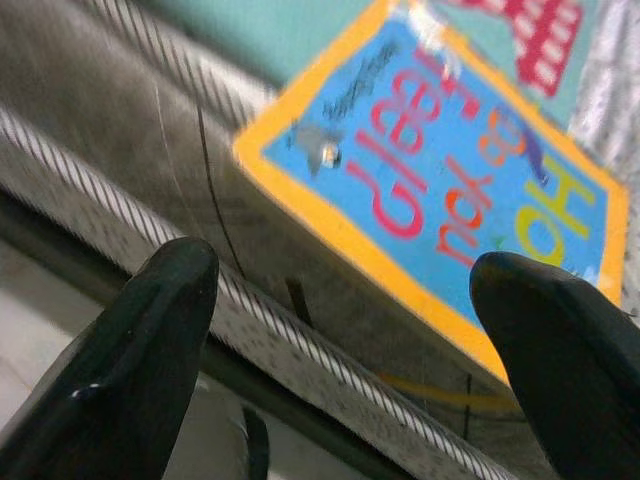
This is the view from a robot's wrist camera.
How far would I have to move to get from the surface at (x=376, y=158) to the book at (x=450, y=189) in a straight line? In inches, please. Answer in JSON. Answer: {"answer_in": 1.4}
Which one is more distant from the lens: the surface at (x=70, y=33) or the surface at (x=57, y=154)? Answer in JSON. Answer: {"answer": "surface at (x=57, y=154)"}
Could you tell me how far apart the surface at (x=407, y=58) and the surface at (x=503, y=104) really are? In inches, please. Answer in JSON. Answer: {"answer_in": 2.4}
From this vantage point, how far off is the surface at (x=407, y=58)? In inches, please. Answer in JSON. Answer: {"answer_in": 7.4}
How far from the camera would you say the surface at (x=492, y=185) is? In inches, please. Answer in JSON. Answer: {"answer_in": 7.3}
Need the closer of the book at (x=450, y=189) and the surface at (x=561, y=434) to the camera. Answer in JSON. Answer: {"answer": "surface at (x=561, y=434)"}
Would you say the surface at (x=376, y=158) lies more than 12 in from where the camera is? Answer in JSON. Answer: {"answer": false}
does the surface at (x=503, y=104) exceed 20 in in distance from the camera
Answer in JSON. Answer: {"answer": false}
